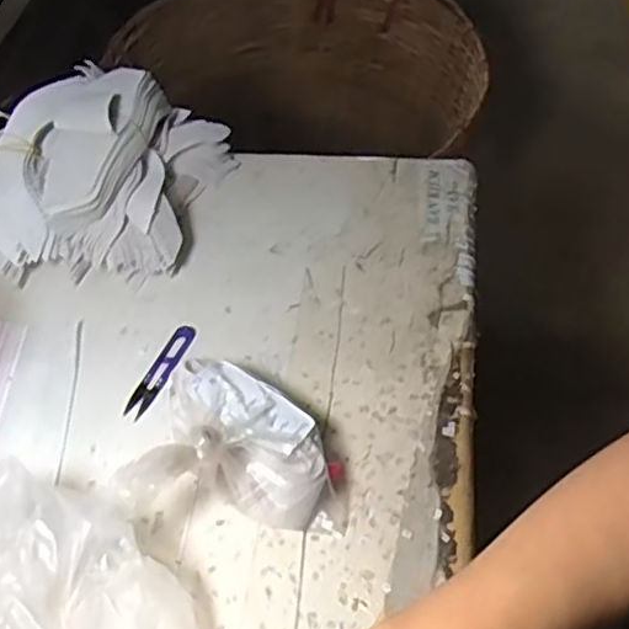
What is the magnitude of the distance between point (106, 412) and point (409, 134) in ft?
4.197

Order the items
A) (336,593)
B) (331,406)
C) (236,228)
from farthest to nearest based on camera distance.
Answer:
(236,228) > (331,406) > (336,593)

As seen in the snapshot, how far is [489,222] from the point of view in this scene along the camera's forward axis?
1.707 metres

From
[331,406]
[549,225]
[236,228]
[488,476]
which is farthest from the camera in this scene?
[549,225]

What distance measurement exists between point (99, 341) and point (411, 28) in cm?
123.3

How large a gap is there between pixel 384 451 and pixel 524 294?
3.628 ft

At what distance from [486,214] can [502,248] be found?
8.9cm

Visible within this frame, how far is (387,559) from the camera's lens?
0.582 meters

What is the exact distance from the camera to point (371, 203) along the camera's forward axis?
0.839 metres

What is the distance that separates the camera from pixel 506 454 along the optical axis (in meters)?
1.549

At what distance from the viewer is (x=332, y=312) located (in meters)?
0.747

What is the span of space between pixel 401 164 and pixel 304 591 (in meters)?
0.503

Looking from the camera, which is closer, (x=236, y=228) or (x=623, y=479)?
(x=623, y=479)

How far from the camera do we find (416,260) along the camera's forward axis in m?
0.778

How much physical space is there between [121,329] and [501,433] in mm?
1031

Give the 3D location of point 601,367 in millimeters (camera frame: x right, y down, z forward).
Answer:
(632, 116, 1625)

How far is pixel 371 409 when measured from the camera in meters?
0.670

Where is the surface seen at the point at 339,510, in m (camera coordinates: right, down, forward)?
(0.020, 0.159, 0.606)

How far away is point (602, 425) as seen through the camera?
1.586 meters

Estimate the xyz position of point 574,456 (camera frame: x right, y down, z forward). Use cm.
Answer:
(54.9, 29.9, 156.5)

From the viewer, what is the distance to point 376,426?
658mm

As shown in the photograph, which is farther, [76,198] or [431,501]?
[76,198]
